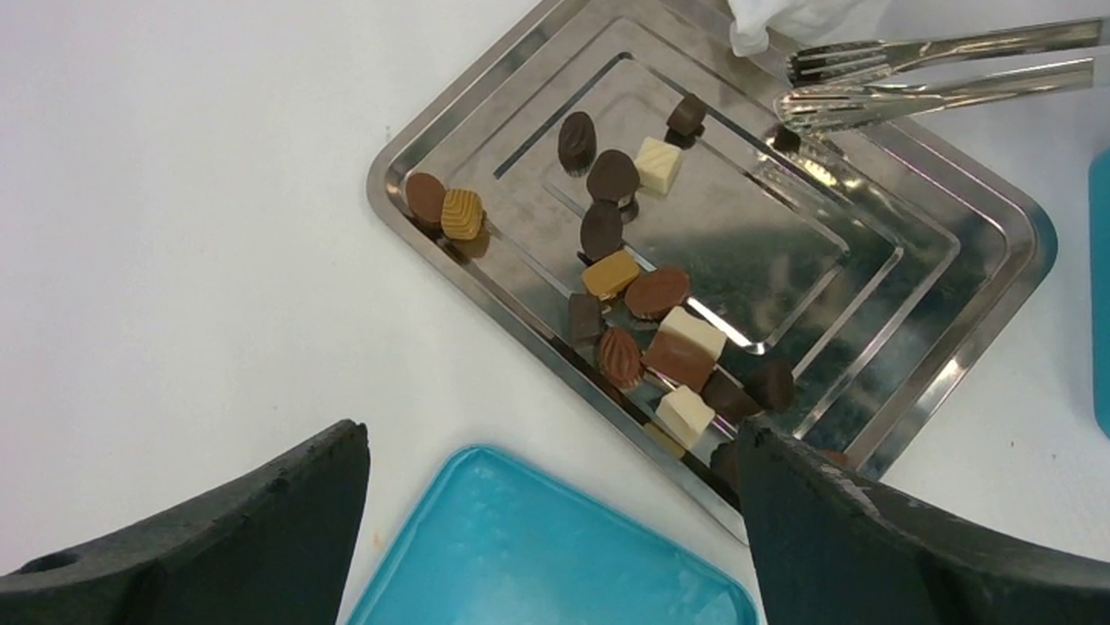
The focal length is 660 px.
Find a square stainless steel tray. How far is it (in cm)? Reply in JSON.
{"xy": [861, 250], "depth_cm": 38.4}
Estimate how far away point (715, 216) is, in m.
0.399
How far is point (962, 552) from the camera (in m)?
0.075
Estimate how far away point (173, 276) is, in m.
0.425
